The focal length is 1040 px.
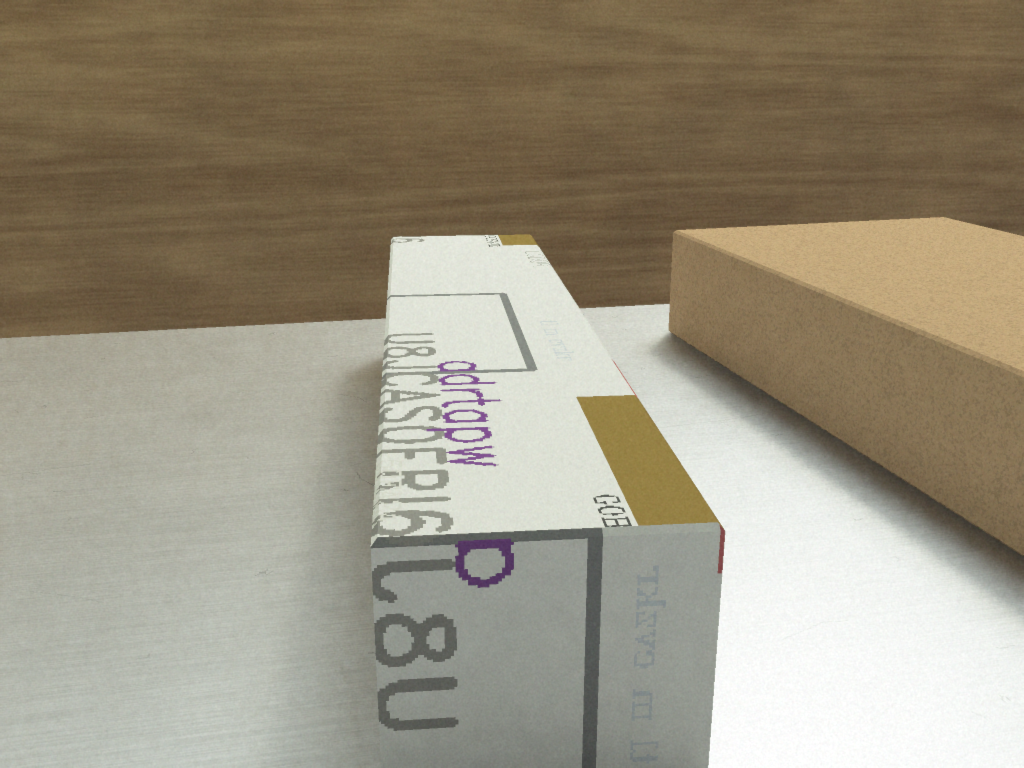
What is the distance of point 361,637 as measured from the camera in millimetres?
167

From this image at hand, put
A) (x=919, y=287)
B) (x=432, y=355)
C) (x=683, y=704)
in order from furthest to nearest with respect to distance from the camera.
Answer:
1. (x=919, y=287)
2. (x=432, y=355)
3. (x=683, y=704)

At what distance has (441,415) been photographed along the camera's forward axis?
6.32 inches

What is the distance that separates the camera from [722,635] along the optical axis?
0.549 feet

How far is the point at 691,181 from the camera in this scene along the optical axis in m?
0.628

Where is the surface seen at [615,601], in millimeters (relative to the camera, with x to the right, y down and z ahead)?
(13, 26, 126)

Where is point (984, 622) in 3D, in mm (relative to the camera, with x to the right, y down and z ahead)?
(78, 39, 171)

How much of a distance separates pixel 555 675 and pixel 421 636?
0.018 meters

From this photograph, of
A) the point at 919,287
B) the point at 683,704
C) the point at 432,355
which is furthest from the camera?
the point at 919,287

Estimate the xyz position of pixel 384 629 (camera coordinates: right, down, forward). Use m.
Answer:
(-0.015, 0.029, 0.124)

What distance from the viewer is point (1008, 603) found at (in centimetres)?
17.7

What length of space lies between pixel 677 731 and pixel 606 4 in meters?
0.523

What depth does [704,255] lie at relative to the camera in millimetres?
310

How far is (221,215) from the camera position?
1.898 ft

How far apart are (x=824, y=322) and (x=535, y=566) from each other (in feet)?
0.493

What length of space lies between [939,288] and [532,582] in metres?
0.170

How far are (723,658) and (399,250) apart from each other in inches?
6.40

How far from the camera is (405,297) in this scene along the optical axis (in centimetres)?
23.5

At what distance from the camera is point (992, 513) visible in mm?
199

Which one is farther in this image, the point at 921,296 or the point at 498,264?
the point at 498,264

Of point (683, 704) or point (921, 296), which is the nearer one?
point (683, 704)

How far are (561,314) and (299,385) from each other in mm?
99

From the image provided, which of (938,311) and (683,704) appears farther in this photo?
(938,311)
